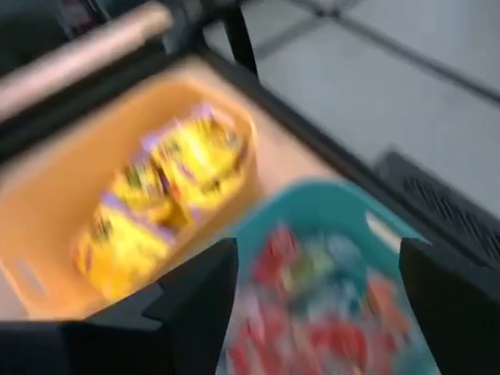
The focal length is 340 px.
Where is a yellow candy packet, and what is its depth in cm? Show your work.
Position in the image: (125, 245)
Edge pixels: (96, 289), (140, 219)
Span in pixels = √((140 - 96)² + (289 - 219)²) = 83 px
Actual span ≈ 7.5 cm
Depth = focal length · actual span / span in pixels = 340 · 7.5 / 83 = 30.7 cm
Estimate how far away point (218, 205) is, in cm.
27.0
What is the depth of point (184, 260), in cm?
27.2
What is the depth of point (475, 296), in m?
0.069
